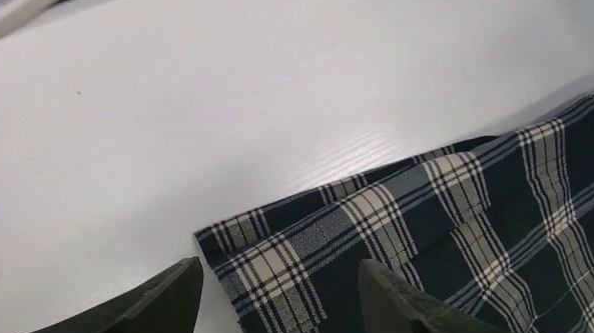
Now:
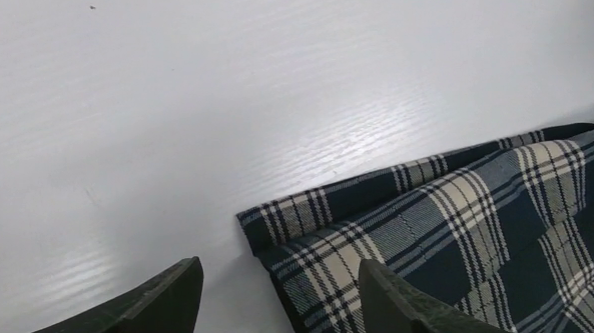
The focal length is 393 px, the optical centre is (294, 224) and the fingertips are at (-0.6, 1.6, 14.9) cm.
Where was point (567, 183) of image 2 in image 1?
[469, 187]
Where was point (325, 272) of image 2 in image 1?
[251, 270]
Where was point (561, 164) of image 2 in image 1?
[462, 172]
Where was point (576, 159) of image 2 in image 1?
[474, 167]
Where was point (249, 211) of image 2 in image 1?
[204, 230]
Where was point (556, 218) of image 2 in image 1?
[465, 217]
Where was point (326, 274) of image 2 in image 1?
[252, 271]
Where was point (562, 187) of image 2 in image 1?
[465, 190]
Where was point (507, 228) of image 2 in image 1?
[413, 228]
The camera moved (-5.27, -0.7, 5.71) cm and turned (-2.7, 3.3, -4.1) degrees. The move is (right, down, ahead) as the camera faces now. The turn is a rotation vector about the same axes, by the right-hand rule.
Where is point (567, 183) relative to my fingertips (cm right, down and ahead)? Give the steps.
In image 1: (469, 187)
Lens distortion: small
Corrected for the turn = (469, 187) rotated by (2.7, -3.3, 4.1) degrees = (446, 181)
Parallax in x = 446 - 567 = -121 px
Pixels from centre = 446 - 294 = 152 px
Depth = (focal length × move right - pixels from centre × move ahead) / parallax = (393 × (-5.27) - 152 × 5.71) / (-121) = (-2071.11 - 867.92) / (-121) = -2939.03 / (-121) = 24.3 cm
Right of the camera ≈ 17.1 cm
Down from the camera ≈ -2.6 cm
From the fingertips = (right, down, depth) - fingertips = (17.1, -2.6, 24.3) - (-0.6, 1.6, 14.9) = (17.7, -4.2, 9.4) cm
Would the fingertips close on that exact spot? no
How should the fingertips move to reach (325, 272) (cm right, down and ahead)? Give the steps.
In image 1: (251, 270)
Lens distortion: small
Corrected for the turn = (251, 270) rotated by (2.7, -3.3, 4.1) degrees = (226, 248)
Parallax in x = 226 - 325 = -99 px
Pixels from centre = 226 - 294 = -68 px
Depth = (focal length × move right - pixels from centre × move ahead) / parallax = (393 × (-5.27) - (-68) × 5.71) / (-99) = (-2071.11 - (-388.28)) / (-99) = -1682.83 / (-99) = 17.0 cm
Right of the camera = (x - centre x) × depth / focal length = (325 - 294) × 17.0 / 393 = 1.3 cm
Down from the camera = (y - centre y) × depth / focal length = (272 - 224) × 17.0 / 393 = 2.1 cm
From the fingertips = (right, down, depth) - fingertips = (1.3, 2.1, 17.0) - (-0.6, 1.6, 14.9) = (1.9, 0.5, 2.1) cm
Would the fingertips close on that exact spot? no
